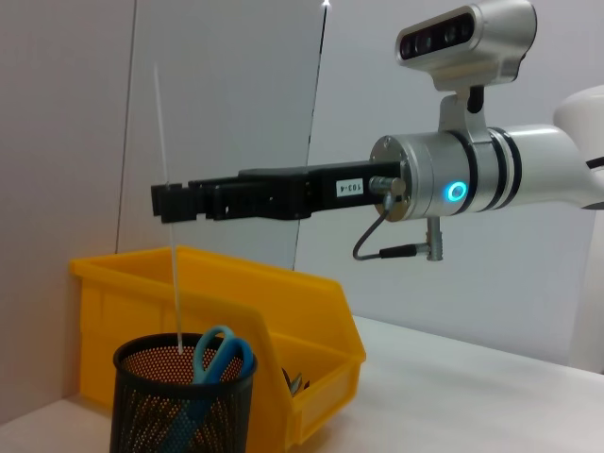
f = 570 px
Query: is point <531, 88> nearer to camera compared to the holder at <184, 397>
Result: No.
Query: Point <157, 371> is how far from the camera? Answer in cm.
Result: 36.7 centimeters.
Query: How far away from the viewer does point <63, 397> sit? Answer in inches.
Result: 19.2 inches.
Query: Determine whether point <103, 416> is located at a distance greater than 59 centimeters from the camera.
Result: No.
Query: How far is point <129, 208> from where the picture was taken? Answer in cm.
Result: 52.7 centimeters.
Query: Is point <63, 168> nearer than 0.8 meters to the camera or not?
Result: Yes.
